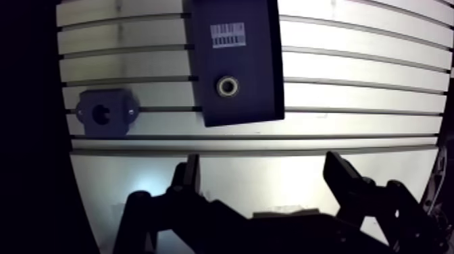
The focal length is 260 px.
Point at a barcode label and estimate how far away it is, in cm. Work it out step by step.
Location: (228, 34)
Endpoints: (210, 37), (245, 33)
Span in the image = √((245 - 210)² + (37 - 33)²) = 35 px
Actual span ≈ 5.3 cm
Depth = focal length × actual span / span in the image = 260 × 5.3 / 35 = 39.4 cm
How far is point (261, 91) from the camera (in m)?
0.404
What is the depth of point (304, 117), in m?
0.427
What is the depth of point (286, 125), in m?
0.432
